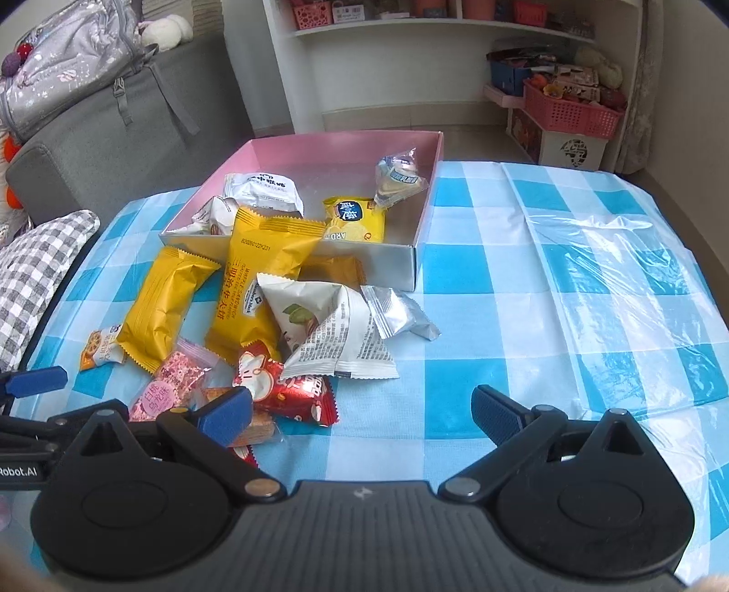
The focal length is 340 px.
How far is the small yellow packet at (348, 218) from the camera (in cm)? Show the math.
Actual size ≈ 4.9 cm
Endpoints: (327, 218), (384, 220)
Apparent size = √((384 - 327)² + (220 - 218)²) = 57 px
Depth = focal length × actual size / apparent size = 340 × 4.9 / 57 = 29.2 cm
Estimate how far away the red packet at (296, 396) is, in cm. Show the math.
Actual size ≈ 6.8 cm
Endpoints: (238, 364), (338, 419)
Apparent size = √((338 - 238)² + (419 - 364)²) = 114 px
Depth = focal length × actual size / apparent size = 340 × 6.8 / 114 = 20.3 cm
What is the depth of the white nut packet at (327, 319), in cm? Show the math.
Actual size ≈ 5.3 cm
Endpoints: (327, 282), (328, 375)
Apparent size = √((328 - 327)² + (375 - 282)²) = 93 px
Depth = focal length × actual size / apparent size = 340 × 5.3 / 93 = 19.4 cm
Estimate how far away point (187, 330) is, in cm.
27.0
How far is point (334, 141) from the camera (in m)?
0.372
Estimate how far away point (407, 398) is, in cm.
20.6
